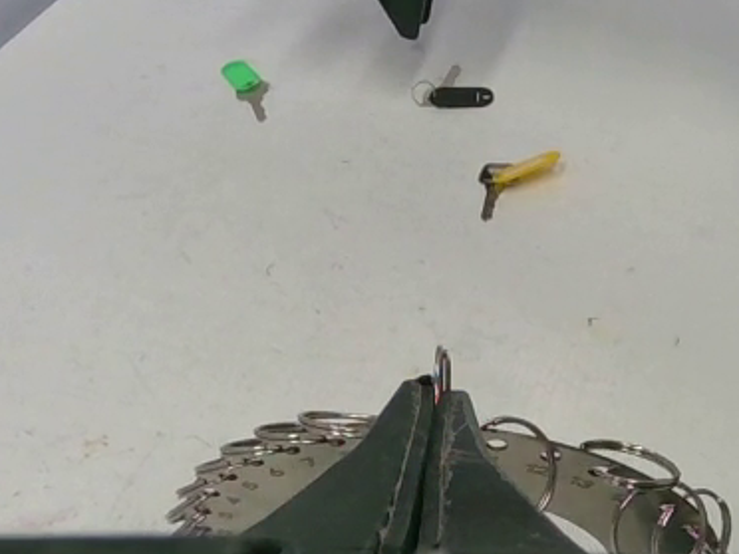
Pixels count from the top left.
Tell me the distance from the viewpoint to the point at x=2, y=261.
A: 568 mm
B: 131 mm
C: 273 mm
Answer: A
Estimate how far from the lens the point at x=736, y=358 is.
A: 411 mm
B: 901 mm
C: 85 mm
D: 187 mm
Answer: A
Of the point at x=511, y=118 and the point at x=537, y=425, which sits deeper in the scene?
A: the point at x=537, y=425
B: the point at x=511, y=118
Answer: B
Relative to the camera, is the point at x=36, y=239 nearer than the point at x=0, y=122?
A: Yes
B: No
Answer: A
